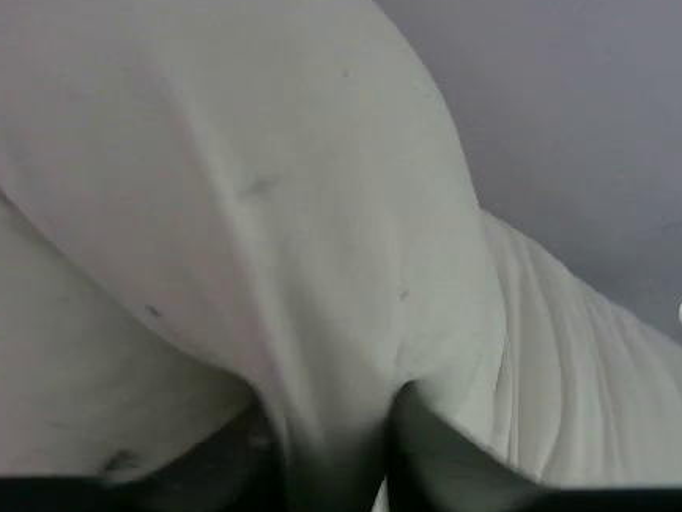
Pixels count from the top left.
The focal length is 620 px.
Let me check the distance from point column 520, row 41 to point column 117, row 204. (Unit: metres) Around 0.422 m.
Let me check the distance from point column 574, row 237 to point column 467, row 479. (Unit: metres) Around 0.511 m.
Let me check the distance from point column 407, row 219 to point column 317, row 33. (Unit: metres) Around 0.041 m.
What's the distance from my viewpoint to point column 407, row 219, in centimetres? The camera is 12.9 cm from point column 407, row 219.
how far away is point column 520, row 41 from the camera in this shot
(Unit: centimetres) Roughly 47.0 cm from the viewpoint.
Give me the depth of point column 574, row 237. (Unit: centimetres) I'd say 54.9 cm.
